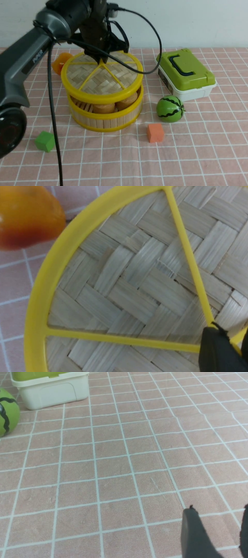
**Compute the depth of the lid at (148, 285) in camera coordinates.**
0.153 metres

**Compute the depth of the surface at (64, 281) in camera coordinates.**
0.163 metres

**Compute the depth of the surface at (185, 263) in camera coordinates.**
0.152 metres

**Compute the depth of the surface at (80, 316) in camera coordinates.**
0.159 metres

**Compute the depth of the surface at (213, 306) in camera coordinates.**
0.145 metres

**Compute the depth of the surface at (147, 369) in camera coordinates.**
0.148 metres

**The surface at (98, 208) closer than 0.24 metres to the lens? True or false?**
True

